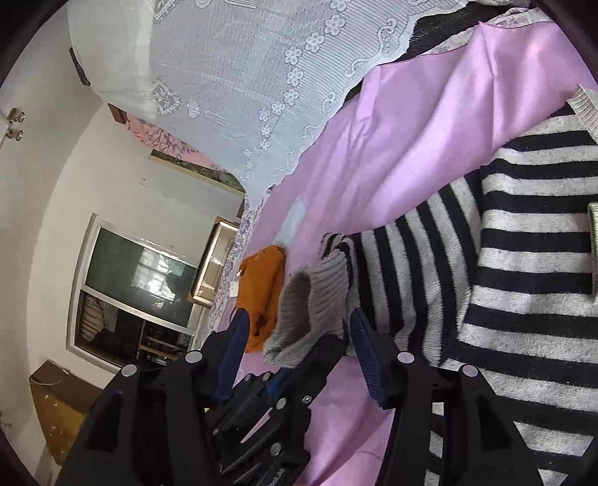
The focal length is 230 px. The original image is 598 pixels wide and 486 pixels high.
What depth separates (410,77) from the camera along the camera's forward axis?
24.1 cm

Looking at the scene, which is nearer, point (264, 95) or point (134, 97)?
point (264, 95)

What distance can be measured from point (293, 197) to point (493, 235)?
0.461 meters

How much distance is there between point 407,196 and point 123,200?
176.9 centimetres

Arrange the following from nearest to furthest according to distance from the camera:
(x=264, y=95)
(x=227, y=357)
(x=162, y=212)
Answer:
(x=227, y=357) → (x=264, y=95) → (x=162, y=212)

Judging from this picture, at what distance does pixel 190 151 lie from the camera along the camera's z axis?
1261 millimetres

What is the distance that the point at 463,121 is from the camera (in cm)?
16.8

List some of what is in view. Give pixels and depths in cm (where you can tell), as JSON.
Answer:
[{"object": "striped sweater", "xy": [523, 261]}, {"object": "purple bedsheet", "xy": [411, 131], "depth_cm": 23.2}]

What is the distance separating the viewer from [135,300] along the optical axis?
56.79 inches

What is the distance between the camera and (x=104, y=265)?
1.305 m

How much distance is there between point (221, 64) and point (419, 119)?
0.500m

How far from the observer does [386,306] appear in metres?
0.197

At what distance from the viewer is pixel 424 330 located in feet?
0.511

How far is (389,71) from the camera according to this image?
0.924ft

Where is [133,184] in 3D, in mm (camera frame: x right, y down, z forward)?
(-1200, -505, 1285)

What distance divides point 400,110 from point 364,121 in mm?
78

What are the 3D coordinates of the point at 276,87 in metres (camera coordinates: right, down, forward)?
(-0.059, -0.410, 0.454)

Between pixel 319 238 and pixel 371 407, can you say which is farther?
pixel 319 238
